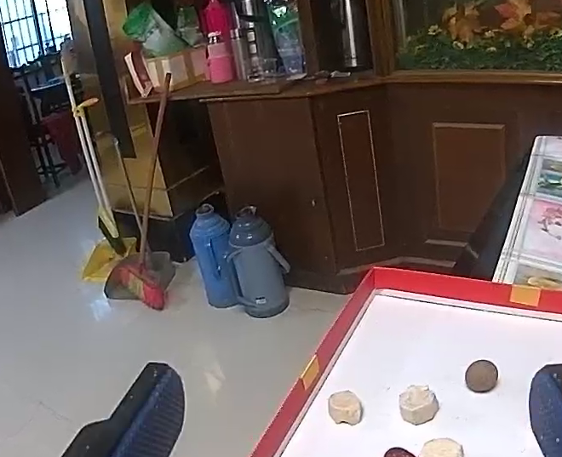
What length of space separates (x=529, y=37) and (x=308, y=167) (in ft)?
2.581

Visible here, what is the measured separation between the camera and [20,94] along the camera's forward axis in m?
3.495

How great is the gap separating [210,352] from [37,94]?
3051 millimetres

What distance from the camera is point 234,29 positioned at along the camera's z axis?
1814 mm

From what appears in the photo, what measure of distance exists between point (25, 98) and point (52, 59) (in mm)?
752

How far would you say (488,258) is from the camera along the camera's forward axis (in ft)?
1.645

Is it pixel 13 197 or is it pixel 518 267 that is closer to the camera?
pixel 518 267

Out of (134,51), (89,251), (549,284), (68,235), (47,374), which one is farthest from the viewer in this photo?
(68,235)

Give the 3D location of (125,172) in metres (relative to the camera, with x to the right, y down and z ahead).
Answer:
(-0.684, -0.242, 2.226)

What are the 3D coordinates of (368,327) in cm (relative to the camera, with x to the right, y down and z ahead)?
(7.0, 8.1, 42.1)

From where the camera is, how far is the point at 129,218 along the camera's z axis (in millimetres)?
2331

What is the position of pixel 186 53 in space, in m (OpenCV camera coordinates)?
(-0.372, -0.656, 1.893)

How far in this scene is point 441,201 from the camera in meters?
1.638

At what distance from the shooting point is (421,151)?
159.4 centimetres

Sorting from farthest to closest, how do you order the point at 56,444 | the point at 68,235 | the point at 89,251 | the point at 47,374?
the point at 68,235 → the point at 89,251 → the point at 47,374 → the point at 56,444

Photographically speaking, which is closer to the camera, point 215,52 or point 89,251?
point 215,52

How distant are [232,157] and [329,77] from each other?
0.437m

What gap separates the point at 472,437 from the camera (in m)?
0.302

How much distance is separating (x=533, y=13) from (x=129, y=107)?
154.7cm

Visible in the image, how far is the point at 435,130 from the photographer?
1.535 meters

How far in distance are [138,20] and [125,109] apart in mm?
418

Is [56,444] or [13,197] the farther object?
[13,197]

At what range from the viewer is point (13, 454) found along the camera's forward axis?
4.497 feet
